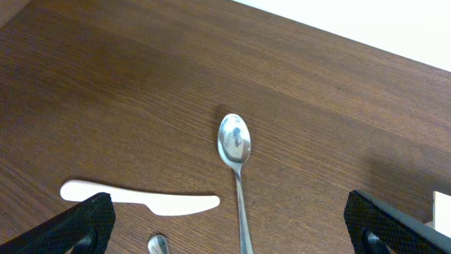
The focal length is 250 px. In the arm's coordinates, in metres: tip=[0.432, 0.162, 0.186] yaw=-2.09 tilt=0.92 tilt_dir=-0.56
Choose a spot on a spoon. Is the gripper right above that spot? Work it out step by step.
Spoon: pixel (233, 136)
Spot straight below the gripper: (220, 228)
Error right in the image ≈ 0.012 m
Error up in the image ≈ 0.101 m
Image right, in the arm's axes = (cos(yaw), sin(yaw)) = (cos(-2.09), sin(-2.09)) = (-0.496, -0.868)
Image up, in the arm's axes = (-sin(yaw), cos(yaw)) = (0.868, -0.496)
Move = error right × image right + error up × image up = 0.012 × (-0.496, -0.868) + 0.101 × (0.868, -0.496) = (0.082, -0.061) m
New position = tip + move = (0.432, 0.162) + (0.082, -0.061) = (0.514, 0.101) m
Distance to move = √(0.082² + (-0.061)²) = 0.102 m
Lined up (within 0.02 m)? 0.102 ≥ 0.02, so no
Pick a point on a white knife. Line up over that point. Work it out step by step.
White knife: pixel (167, 205)
Spot straight below the gripper: (220, 228)
Error right in the image ≈ -0.060 m
Error up in the image ≈ 0.024 m
Image right, in the arm's axes = (cos(yaw), sin(yaw)) = (cos(-2.09), sin(-2.09)) = (-0.496, -0.868)
Image up, in the arm's axes = (-sin(yaw), cos(yaw)) = (0.868, -0.496)
Move = error right × image right + error up × image up = -0.060 × (-0.496, -0.868) + 0.024 × (0.868, -0.496) = (0.051, 0.040) m
New position = tip + move = (0.432, 0.162) + (0.051, 0.040) = (0.483, 0.202) m
Distance to move = √(0.051² + 0.040²) = 0.065 m
Lined up to begin with (within 0.02 m)? 0.065 ≥ 0.02, so no
